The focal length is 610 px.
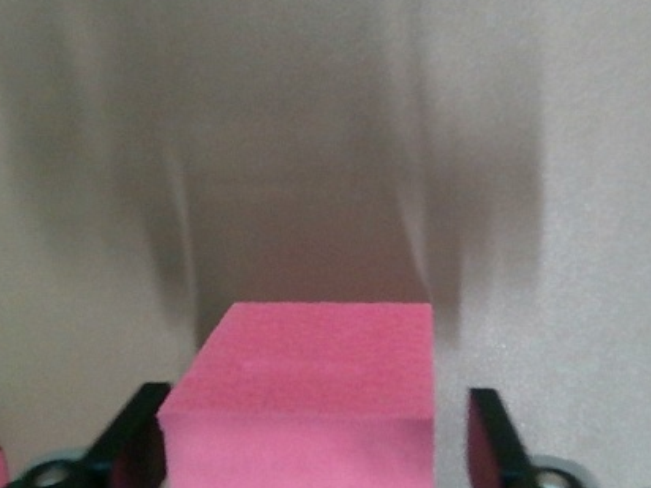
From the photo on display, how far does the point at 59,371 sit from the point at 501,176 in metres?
0.151

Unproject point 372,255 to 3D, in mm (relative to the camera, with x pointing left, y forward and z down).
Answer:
(-14, 176, 3)

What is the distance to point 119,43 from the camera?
169mm

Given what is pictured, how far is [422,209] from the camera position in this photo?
0.559 ft

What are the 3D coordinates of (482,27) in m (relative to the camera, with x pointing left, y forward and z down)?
(-0.041, 0.153, -0.056)

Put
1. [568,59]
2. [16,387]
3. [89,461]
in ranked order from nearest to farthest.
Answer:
[89,461], [568,59], [16,387]

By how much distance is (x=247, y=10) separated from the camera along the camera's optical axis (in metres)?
0.161

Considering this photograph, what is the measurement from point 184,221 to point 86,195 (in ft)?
0.100

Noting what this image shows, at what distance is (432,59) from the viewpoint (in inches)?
6.21

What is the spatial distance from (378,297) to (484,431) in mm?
55

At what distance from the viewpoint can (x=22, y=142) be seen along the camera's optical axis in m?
0.182

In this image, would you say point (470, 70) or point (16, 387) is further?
point (16, 387)

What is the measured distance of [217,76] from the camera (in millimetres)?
167

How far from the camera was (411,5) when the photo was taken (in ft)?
0.506

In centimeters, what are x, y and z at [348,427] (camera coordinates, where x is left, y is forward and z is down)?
(-0.5, 12.4, 3.6)

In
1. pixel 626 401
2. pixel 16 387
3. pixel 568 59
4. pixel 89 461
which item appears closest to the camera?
pixel 89 461

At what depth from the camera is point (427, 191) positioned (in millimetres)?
168

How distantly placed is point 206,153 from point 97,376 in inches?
3.25

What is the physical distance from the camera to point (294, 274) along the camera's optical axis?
0.596ft

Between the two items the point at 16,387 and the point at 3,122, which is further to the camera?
the point at 16,387

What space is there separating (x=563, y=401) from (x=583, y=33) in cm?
10.6

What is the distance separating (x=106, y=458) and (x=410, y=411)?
0.198ft
